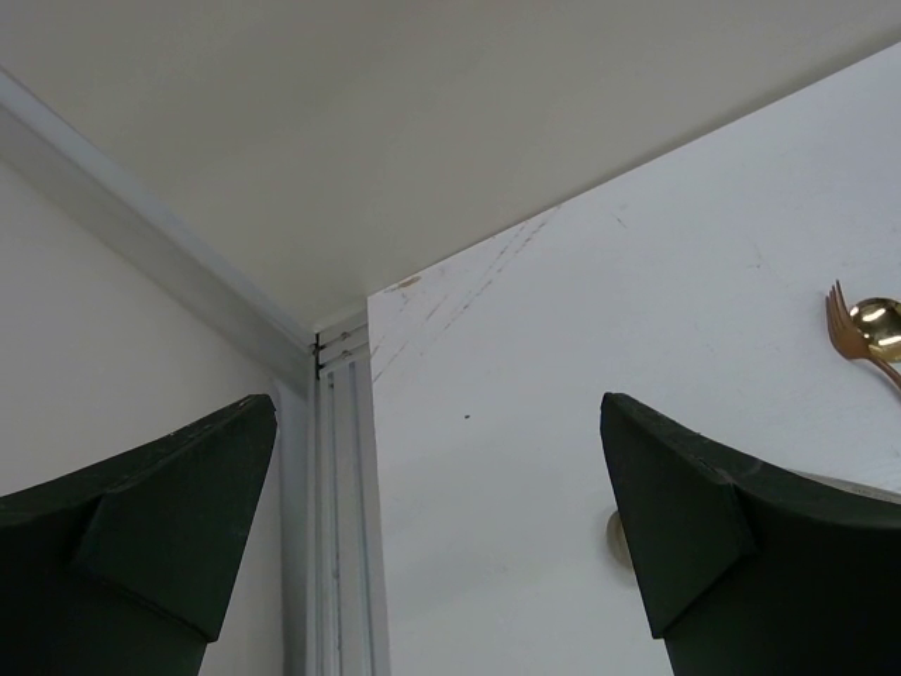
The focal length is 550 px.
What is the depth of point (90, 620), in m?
0.077
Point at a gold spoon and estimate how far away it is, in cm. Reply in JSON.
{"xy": [874, 316], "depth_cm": 36.7}
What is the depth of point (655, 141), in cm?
56.2
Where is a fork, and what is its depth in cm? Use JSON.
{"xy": [846, 338], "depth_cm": 37.8}
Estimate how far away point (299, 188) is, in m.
0.535
